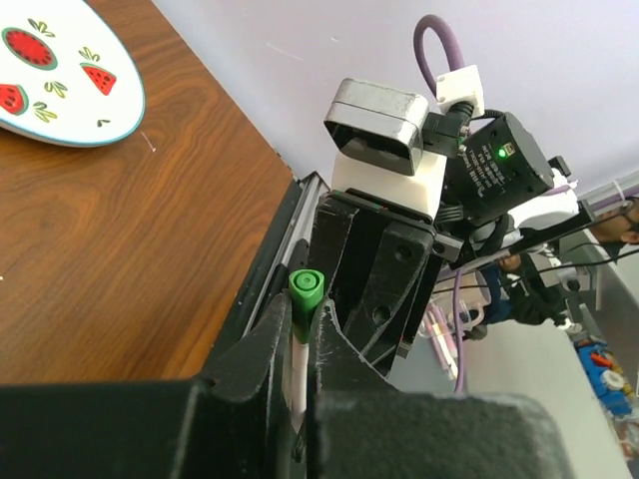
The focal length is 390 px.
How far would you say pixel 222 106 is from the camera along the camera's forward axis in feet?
1.886

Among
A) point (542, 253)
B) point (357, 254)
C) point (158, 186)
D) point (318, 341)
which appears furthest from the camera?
point (542, 253)

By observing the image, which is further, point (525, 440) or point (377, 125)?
point (377, 125)

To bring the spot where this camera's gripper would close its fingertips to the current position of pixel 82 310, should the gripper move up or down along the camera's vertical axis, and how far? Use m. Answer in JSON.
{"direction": "down", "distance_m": 0.026}

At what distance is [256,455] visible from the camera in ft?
0.184

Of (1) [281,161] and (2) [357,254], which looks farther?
(1) [281,161]

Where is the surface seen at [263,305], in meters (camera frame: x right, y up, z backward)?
(-0.073, -0.073, -0.454)

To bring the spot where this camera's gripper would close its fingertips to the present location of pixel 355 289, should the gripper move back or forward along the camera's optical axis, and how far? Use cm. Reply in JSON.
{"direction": "forward", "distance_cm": 7.0}

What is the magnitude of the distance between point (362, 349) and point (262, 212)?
0.376 m

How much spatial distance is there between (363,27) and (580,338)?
256.3 cm

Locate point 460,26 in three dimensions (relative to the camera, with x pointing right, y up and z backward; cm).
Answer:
(19.3, 31.0, -55.2)

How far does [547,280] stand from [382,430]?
0.908 metres

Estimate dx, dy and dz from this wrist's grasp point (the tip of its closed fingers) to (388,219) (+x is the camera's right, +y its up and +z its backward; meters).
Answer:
(0.039, 0.036, -0.046)

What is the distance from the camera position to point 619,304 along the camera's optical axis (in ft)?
2.199

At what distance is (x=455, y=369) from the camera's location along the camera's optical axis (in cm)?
84.2

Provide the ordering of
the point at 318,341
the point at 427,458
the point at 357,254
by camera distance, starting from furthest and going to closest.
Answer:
the point at 357,254 > the point at 318,341 > the point at 427,458

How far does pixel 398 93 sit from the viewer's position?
0.164 m

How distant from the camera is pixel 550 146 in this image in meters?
0.627

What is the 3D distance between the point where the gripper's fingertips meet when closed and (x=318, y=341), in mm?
50

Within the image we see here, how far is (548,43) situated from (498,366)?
231.8cm

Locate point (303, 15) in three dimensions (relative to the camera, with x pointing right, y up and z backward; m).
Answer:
(-0.035, 0.343, -0.583)

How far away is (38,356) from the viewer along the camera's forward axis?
0.250 metres

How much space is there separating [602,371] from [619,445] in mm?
437

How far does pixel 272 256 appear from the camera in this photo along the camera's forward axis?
1.683 ft

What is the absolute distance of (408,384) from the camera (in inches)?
25.51

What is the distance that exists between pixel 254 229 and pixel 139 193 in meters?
0.160
